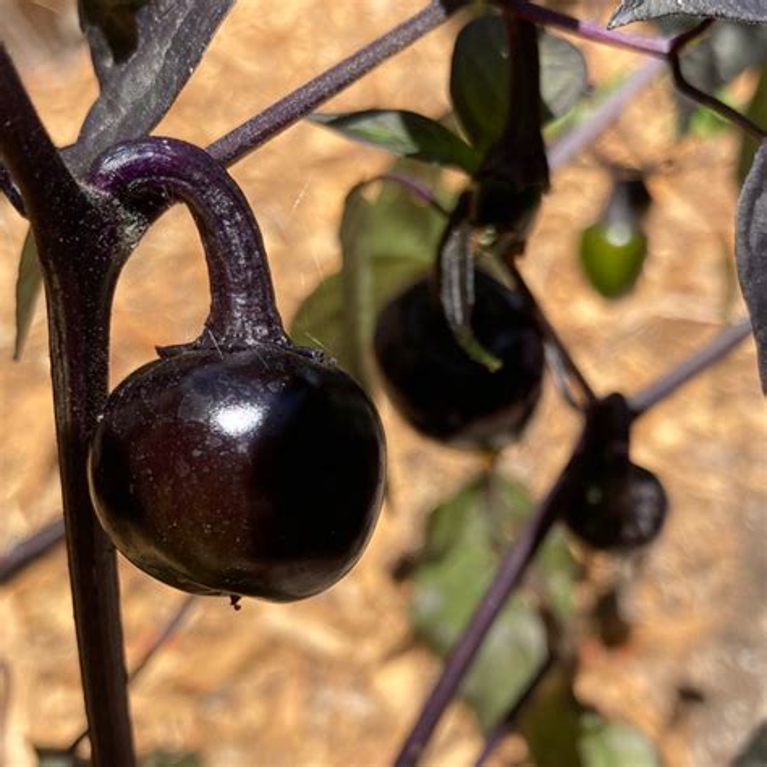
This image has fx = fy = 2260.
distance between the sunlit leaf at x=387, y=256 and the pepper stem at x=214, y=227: 9.5 centimeters
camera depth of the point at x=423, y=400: 26.2 centimeters
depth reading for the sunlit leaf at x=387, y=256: 27.4 centimeters
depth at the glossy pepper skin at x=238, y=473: 17.9 centimeters
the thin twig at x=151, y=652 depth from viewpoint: 25.5 centimeters
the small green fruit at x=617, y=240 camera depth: 32.0 centimeters
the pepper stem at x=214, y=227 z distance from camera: 18.0 centimeters
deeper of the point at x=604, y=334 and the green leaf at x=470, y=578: the point at x=604, y=334
